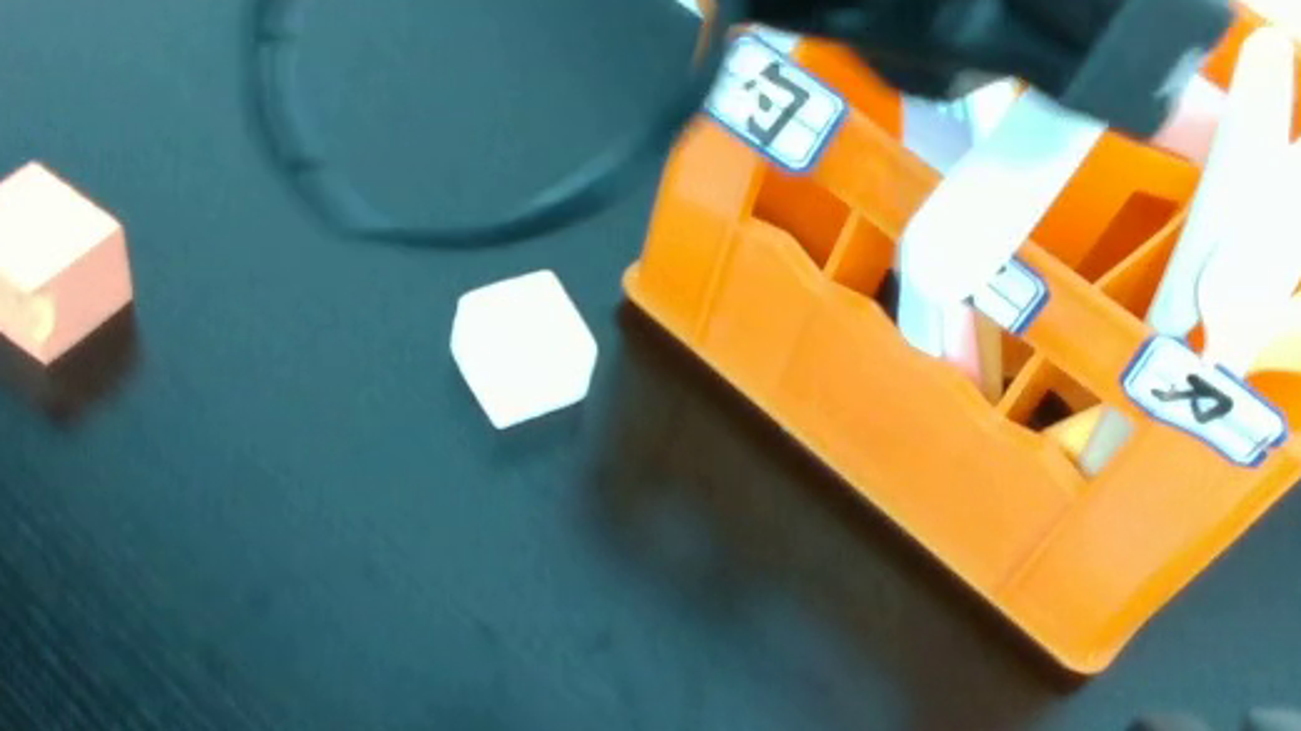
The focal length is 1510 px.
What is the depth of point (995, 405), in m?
0.437
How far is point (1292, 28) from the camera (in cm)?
46.6
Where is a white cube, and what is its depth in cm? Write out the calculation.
Position in the image: (520, 338)
Edges: (492, 286), (555, 411)
Size in pixels = sqrt((555 - 492)**2 + (411 - 286)**2) = 140 px
True size ~ 4.5 cm
Depth = focal length * true size / size in pixels = 1510 * 4.5 / 140 = 48.5 cm
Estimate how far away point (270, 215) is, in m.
0.506
